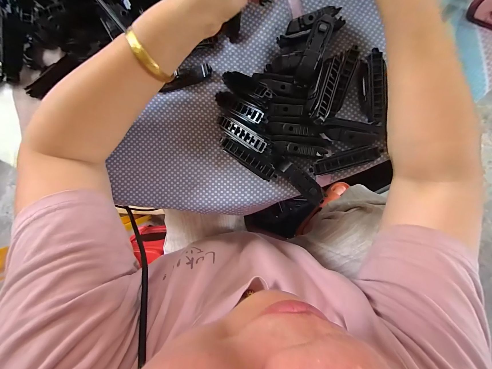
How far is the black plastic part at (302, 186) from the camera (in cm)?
25.4
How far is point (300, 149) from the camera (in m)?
0.252
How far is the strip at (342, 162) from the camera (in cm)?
24.9
